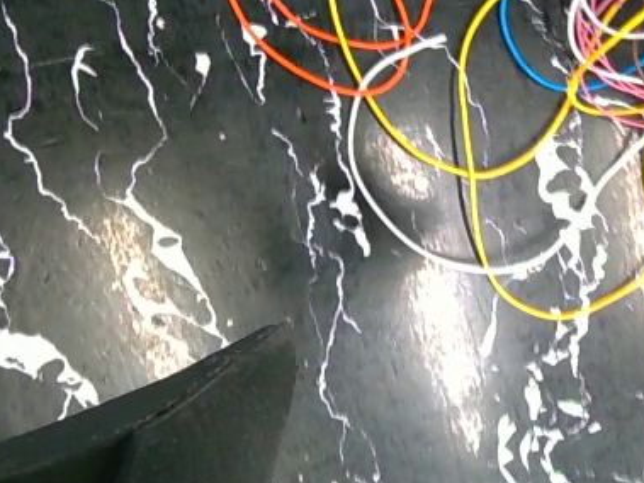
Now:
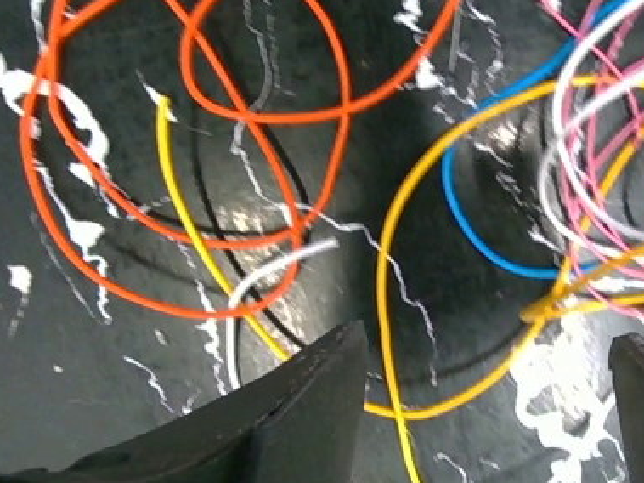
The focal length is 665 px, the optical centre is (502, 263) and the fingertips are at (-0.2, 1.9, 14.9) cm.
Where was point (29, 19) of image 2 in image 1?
out of view
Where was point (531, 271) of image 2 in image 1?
[552, 85]
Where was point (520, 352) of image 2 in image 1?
[543, 144]
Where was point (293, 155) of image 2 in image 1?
out of view
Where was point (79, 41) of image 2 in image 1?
out of view
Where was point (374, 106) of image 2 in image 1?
out of view
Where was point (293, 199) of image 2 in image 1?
[402, 16]
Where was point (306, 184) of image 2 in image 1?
[410, 11]
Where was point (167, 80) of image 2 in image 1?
out of view
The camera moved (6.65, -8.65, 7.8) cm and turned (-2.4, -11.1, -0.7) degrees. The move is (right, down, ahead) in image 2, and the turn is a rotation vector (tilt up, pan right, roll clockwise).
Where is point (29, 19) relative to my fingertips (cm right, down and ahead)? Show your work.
Match in image 1: out of view, so can't triangulate
Estimated depth ≈ 15.8 cm
Right of the camera ≈ -11.4 cm
Down from the camera ≈ -5.9 cm
Offset = (right, down, depth) - fingertips = (-11.4, -5.9, 15.8) - (-0.2, 1.9, 14.9) = (-11.2, -7.8, 0.9) cm
Between the fingers? no
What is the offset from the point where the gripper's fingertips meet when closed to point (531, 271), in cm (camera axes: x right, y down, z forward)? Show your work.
Match in image 1: (552, 85)
Lens distortion: small
Without the rotation = (552, 85) rotated by (2.4, 11.1, 0.7) degrees = (689, 49)
Parallax in y = 49 - 271 = -222 px
Pixels from centre = 49 - 263 = -214 px
Depth = (focal length * move down - pixels from centre * move ahead) / parallax = (665 * (-8.65) - (-214) * 7.8) / (-222) = (-5752.25 - (-1669.2)) / (-222) = -4083.05 / (-222) = 18.4 cm
Right of the camera = (x - centre x) * depth / focal length = (531 - 502) * 18.4 / 665 = 0.8 cm
Down from the camera = (y - centre y) * depth / focal length = (271 - 263) * 18.4 / 665 = 0.2 cm
Offset = (right, down, depth) - fingertips = (0.8, 0.2, 18.4) - (-0.2, 1.9, 14.9) = (1.0, -1.7, 3.5) cm
Between the fingers? no
